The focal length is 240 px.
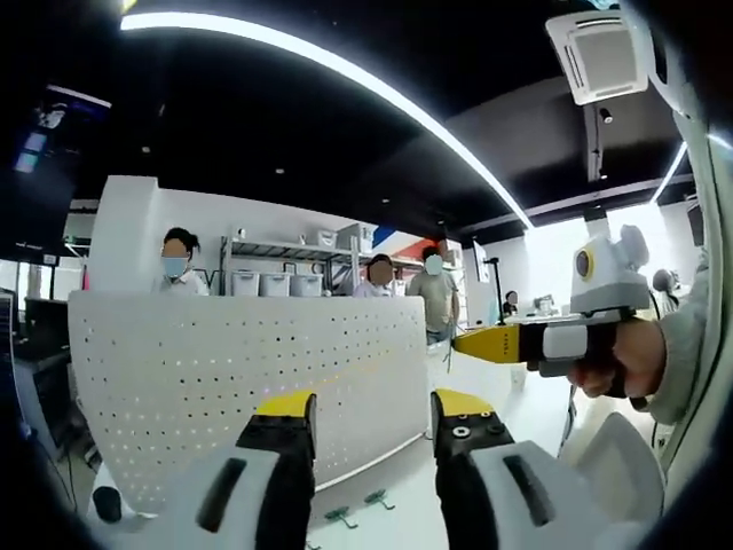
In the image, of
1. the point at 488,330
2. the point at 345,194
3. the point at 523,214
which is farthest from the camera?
the point at 523,214

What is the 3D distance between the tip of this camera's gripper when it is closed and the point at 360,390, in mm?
340

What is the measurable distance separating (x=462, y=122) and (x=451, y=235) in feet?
11.275

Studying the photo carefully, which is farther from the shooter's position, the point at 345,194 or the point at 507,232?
the point at 507,232

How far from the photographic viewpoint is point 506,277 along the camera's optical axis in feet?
16.876

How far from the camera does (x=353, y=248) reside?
2.971 m

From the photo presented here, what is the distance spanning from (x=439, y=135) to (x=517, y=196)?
9.324 ft

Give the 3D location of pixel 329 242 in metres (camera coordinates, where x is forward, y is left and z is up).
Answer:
(2.936, 0.510, 0.454)

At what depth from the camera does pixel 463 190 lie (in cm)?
365.4

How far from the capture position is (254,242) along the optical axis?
224.0 centimetres

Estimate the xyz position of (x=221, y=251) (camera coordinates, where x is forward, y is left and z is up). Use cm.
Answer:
(242.2, 173.1, 32.2)

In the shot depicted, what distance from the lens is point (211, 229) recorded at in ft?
7.750

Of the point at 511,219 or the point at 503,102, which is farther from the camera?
the point at 511,219

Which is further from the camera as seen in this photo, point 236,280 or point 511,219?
point 511,219

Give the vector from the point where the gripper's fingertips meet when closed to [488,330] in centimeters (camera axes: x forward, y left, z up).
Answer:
(2.2, -8.1, 1.6)

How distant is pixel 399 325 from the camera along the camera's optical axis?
51.9cm

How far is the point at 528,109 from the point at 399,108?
1.681 meters

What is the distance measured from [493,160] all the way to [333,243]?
2517 millimetres

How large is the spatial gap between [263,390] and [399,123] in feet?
8.658

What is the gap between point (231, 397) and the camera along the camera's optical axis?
0.271 metres

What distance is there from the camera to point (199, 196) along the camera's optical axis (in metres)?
2.282

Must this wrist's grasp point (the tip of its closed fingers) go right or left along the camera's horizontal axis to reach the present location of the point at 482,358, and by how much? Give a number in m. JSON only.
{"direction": "right", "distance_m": 0.079}

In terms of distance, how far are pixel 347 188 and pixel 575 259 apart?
10.996 ft

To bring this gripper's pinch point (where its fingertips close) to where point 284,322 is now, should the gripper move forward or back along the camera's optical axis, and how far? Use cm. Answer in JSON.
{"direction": "forward", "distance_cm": 22.3}

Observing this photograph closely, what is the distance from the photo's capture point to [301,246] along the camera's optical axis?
260.6 cm

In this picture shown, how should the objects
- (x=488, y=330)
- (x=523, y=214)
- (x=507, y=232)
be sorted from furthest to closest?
1. (x=507, y=232)
2. (x=523, y=214)
3. (x=488, y=330)

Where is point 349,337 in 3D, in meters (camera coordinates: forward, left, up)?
(0.426, 0.037, -0.104)
